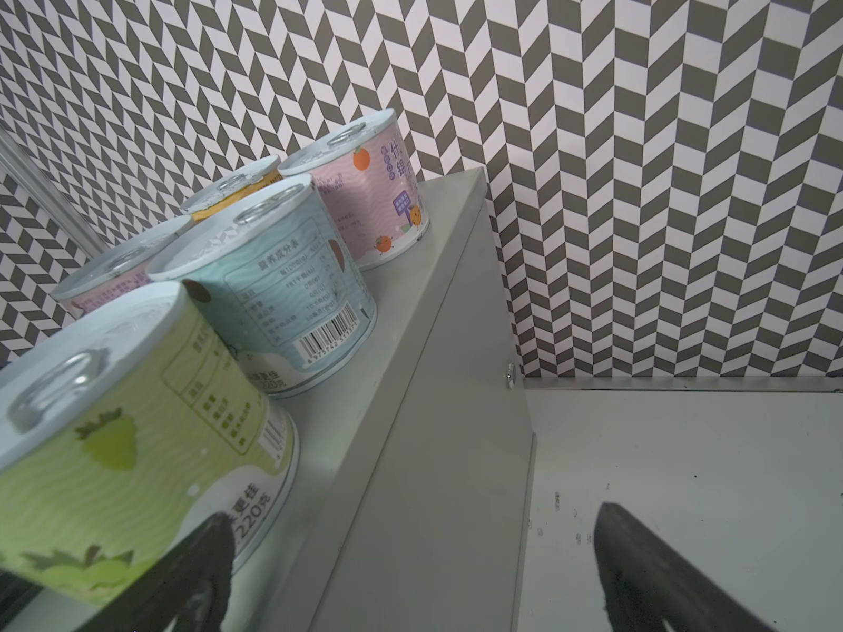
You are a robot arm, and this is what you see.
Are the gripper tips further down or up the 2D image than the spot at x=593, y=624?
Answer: In the 2D image, the gripper tips appear further up.
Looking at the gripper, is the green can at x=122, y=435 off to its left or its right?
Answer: Compared with the jaws, the green can at x=122, y=435 is off to the left.
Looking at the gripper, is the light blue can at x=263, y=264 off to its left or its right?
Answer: Compared with the jaws, the light blue can at x=263, y=264 is off to the left.
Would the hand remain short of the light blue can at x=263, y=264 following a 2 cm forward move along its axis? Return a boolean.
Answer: True
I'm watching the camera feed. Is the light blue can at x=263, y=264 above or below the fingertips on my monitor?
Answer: In the frame, the light blue can at x=263, y=264 is above the fingertips.
